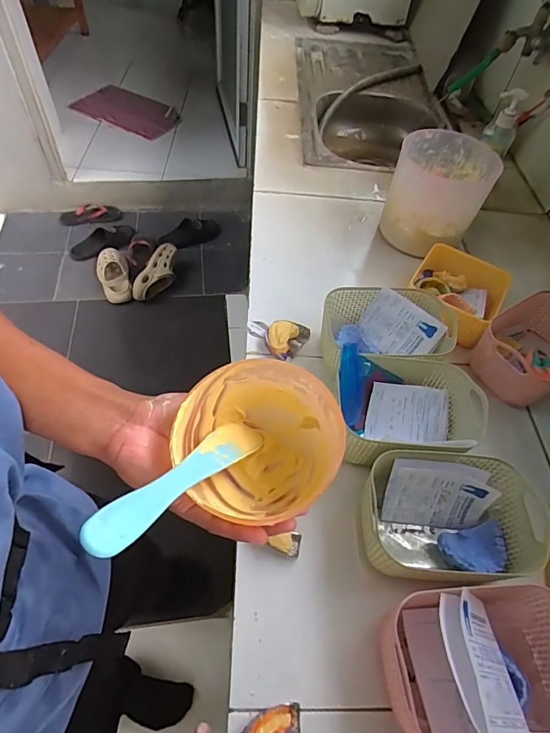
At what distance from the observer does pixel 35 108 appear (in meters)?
1.798

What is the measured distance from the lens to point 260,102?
1.054 meters

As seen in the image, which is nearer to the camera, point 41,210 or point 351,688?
point 351,688

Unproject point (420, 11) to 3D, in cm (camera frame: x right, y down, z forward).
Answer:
(46.5, -113.4, 137.3)

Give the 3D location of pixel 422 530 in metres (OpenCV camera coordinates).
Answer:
(0.167, 0.185, 0.487)

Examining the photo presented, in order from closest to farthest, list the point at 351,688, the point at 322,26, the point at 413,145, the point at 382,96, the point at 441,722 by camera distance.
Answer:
the point at 441,722
the point at 351,688
the point at 413,145
the point at 382,96
the point at 322,26

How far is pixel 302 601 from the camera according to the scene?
0.439 meters

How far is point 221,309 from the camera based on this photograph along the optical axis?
1864 millimetres

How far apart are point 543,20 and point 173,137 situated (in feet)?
6.366

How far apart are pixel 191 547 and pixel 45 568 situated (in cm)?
88.5

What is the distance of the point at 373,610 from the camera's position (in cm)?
43.0

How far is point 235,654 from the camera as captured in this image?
409mm

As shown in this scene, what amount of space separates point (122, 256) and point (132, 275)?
0.447 ft

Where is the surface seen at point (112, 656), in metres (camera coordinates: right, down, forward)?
(-0.391, 0.696, 1.032)

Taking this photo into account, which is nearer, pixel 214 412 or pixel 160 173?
pixel 214 412

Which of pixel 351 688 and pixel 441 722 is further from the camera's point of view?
pixel 351 688

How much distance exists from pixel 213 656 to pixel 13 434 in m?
1.022

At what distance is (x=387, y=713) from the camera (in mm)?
395

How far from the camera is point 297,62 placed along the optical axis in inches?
50.68

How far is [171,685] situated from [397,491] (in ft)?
3.024

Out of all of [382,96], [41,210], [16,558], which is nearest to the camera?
[16,558]

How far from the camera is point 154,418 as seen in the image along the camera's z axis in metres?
0.323

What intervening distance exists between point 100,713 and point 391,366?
1.055 m
